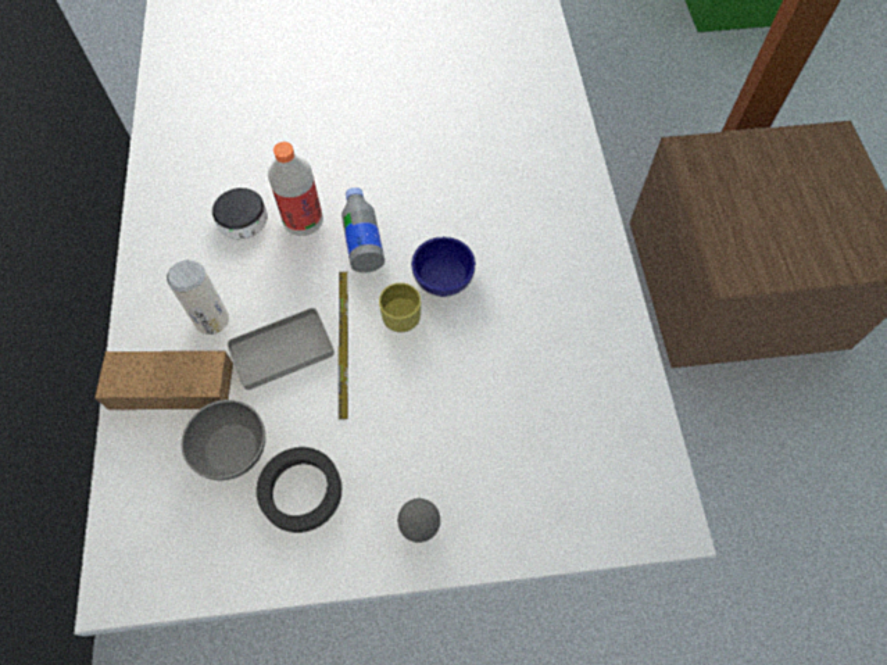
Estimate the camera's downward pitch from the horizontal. 62°
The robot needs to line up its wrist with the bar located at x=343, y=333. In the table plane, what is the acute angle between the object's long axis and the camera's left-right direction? 86°
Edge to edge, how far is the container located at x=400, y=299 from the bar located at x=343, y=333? 0.052 metres
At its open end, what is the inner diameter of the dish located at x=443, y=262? 0.090 metres
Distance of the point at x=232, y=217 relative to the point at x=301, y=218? 0.115 metres
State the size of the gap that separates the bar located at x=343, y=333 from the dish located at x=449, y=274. 0.105 metres
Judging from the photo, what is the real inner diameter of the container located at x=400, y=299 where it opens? 0.058 metres
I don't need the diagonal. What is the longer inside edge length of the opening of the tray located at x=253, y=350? 0.139 metres
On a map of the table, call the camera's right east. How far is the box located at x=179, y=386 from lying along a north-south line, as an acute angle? 89°
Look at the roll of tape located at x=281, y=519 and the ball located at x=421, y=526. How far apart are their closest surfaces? 0.084 metres
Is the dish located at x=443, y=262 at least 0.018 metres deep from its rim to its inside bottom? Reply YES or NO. YES
